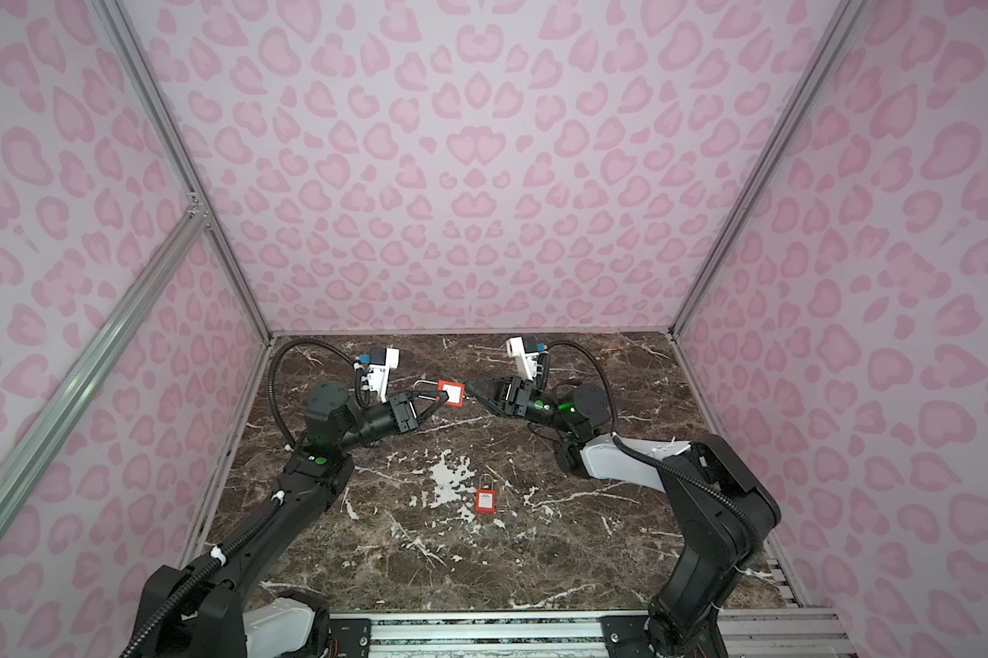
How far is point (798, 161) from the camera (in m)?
0.839
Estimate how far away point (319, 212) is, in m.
0.990
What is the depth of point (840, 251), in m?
0.762
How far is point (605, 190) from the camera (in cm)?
96.5
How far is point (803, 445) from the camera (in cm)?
84.2
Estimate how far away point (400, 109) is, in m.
0.838
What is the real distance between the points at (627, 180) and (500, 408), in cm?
61.5
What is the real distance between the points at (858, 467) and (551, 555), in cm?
54.6
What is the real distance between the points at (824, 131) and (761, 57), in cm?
17.6
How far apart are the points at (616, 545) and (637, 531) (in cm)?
5.6
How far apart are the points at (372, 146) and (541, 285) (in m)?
0.538
